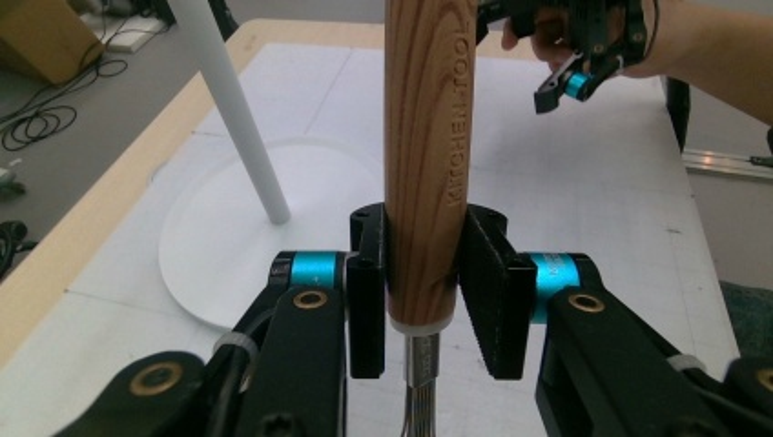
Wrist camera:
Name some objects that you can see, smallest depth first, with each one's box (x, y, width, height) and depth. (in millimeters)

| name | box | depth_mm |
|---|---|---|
| white round base stand | [159, 137, 224, 193] | 333 |
| cardboard box | [0, 0, 104, 86] | 1580 |
| white power strip | [80, 13, 86, 40] | 1838 |

